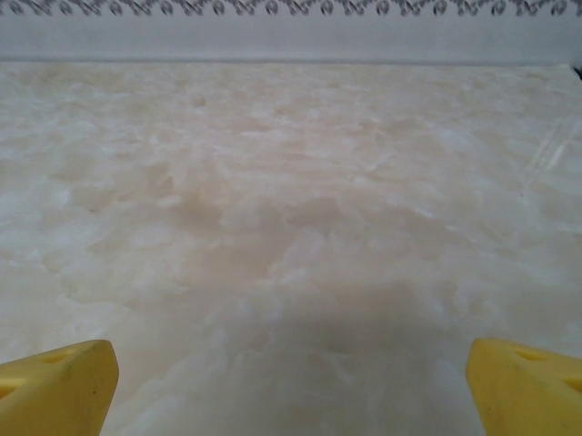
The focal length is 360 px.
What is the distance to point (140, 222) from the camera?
0.239 metres

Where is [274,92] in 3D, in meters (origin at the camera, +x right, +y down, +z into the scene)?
(-0.017, -0.128, 0.353)

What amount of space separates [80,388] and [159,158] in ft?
0.758

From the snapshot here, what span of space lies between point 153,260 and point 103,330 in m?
0.048

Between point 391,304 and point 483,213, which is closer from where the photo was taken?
point 391,304

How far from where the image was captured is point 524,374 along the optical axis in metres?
0.072

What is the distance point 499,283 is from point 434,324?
51 mm

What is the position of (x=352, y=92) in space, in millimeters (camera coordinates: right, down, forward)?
(60, -128, 352)

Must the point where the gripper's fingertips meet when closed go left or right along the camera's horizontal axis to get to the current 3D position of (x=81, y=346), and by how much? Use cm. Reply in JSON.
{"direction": "left", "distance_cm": 5.0}

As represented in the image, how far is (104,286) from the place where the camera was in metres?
0.207

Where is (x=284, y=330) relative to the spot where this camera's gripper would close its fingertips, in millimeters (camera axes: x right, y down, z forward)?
(-4, 21, 94)

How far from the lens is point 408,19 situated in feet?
1.262

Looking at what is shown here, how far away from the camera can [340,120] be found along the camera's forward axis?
318mm

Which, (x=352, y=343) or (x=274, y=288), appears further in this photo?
(x=274, y=288)

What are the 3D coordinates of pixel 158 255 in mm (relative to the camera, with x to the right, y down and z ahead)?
(-82, 21, 221)

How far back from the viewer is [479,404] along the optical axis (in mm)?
89

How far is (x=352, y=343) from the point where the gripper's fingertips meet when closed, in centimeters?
9.8

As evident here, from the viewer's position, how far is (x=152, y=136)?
0.305m

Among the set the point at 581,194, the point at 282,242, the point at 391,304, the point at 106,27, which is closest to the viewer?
the point at 391,304

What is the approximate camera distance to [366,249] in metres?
0.221

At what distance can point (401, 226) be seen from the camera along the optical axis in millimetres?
234

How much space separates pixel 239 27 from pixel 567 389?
43.4 centimetres

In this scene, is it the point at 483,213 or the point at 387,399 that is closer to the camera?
the point at 387,399

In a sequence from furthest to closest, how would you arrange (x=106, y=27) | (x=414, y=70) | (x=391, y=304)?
1. (x=106, y=27)
2. (x=414, y=70)
3. (x=391, y=304)

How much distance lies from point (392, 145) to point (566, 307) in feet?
0.531

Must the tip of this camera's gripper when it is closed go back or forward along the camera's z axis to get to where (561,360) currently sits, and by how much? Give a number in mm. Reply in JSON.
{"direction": "back", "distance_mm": 18}

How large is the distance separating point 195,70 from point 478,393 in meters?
0.395
